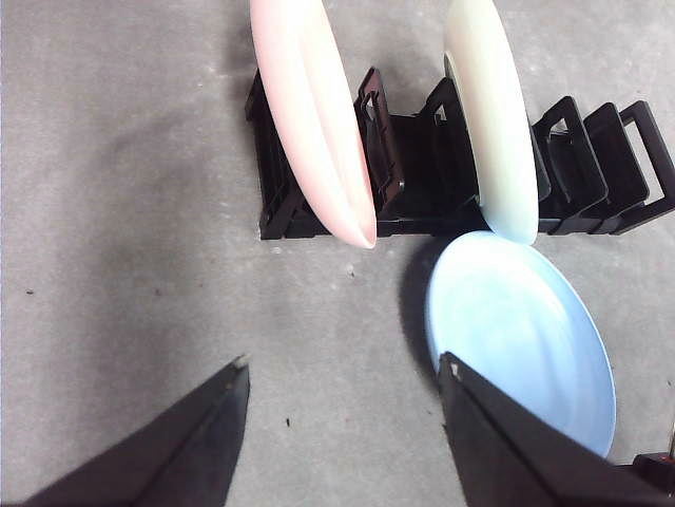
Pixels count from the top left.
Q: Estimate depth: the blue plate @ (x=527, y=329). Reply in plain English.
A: The distance from the camera to the blue plate @ (x=527, y=329) is 16.9 in.
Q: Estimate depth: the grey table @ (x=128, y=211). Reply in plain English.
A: The distance from the camera to the grey table @ (x=128, y=211) is 13.2 in.
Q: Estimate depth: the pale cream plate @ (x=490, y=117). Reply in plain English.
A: The distance from the camera to the pale cream plate @ (x=490, y=117) is 11.5 in.
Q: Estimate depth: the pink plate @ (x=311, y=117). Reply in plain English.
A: The distance from the camera to the pink plate @ (x=311, y=117) is 9.4 in.
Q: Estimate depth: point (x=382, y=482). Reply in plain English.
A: The distance from the camera to point (x=382, y=482) is 13.2 in.
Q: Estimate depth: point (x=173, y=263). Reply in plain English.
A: The distance from the camera to point (x=173, y=263) is 13.2 in.
